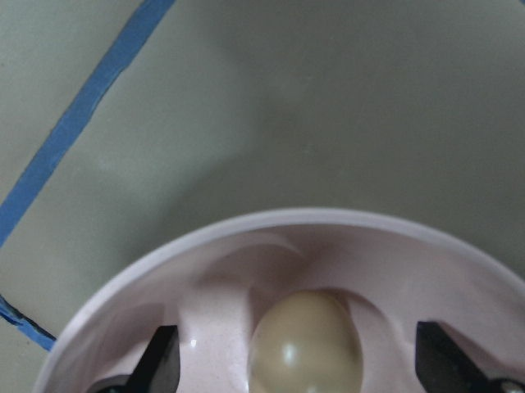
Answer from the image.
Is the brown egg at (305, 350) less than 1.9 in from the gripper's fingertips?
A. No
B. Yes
B. Yes
